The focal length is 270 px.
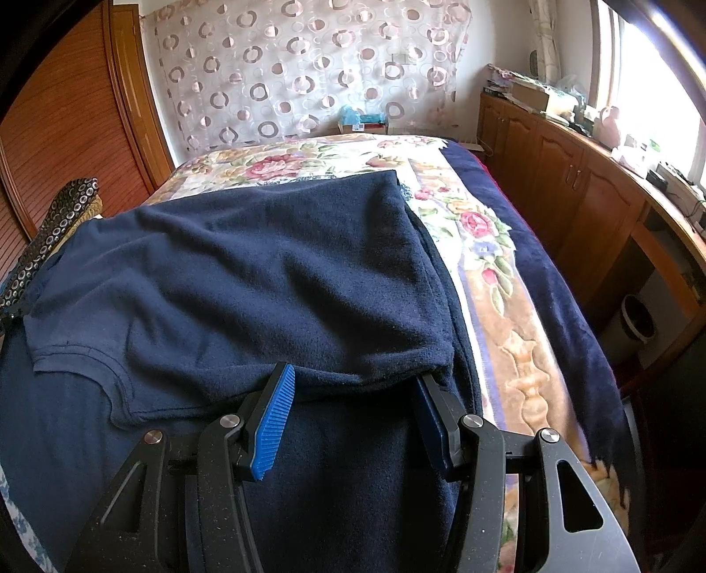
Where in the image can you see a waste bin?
[636,318]

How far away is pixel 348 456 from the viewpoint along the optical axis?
114 mm

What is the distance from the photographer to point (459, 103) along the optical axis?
1.537 m

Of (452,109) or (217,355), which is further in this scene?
(452,109)

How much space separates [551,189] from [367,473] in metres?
1.546

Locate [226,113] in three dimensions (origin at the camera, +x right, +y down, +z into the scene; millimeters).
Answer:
(-923, -1404, 1537)

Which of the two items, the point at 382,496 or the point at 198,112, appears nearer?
the point at 382,496

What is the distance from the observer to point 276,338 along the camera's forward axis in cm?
14.1

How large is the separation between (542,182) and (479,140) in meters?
0.757

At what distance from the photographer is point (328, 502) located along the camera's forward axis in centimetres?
10.0

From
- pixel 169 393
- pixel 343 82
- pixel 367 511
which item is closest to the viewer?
pixel 367 511

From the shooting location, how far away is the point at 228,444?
2.63 inches

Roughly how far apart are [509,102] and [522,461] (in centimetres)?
193.6

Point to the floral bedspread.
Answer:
[486, 247]

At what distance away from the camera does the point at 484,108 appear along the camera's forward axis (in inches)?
56.59

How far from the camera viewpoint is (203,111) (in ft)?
4.877

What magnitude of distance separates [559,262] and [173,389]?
151.1 centimetres

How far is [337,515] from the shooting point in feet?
0.310

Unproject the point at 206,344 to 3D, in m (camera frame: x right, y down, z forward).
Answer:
(-0.085, 0.024, 0.146)
